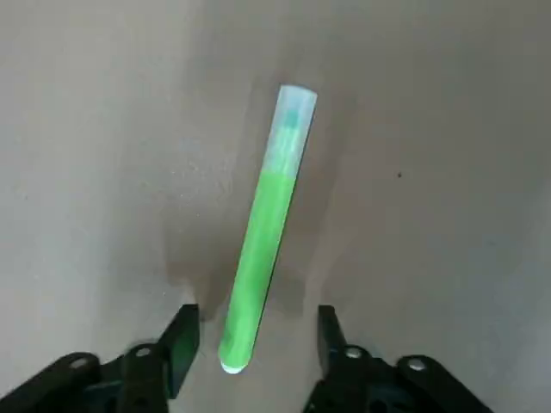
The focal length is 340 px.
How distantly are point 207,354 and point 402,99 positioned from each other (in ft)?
0.483

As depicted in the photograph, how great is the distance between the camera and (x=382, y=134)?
0.460 feet

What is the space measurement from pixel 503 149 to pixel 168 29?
0.483 ft

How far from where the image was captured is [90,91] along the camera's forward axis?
13.4cm

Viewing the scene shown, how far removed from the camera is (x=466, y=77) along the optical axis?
13.5cm

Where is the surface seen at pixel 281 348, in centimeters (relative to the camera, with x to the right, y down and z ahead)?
(0.2, 6.7, 16.3)

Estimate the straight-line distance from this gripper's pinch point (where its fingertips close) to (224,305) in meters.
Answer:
0.018

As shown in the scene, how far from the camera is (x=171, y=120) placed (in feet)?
0.451

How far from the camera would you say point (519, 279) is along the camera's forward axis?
0.156 m

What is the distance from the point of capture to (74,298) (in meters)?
0.155

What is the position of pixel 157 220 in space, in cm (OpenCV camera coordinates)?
(-5.3, 0.4, 14.7)

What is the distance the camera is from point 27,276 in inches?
6.00

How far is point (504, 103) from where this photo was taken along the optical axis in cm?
13.8

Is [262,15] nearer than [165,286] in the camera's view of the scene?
Yes

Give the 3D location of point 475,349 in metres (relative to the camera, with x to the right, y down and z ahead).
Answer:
(0.099, 0.069, 0.165)

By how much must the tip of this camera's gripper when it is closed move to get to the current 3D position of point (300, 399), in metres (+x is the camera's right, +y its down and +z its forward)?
(0.020, 0.046, 0.014)

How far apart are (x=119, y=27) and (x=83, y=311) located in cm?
12.6

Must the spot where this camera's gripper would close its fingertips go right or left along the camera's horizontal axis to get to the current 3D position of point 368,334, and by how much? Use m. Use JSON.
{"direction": "right", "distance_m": 0.053}

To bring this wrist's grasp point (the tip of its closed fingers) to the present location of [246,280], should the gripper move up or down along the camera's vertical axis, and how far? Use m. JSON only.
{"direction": "up", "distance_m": 0.020}

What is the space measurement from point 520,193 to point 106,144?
0.593 feet

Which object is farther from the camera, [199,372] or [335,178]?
[199,372]

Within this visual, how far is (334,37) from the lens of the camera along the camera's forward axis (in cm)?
13.1

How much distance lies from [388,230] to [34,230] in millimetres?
158

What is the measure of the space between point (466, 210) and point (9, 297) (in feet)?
0.701
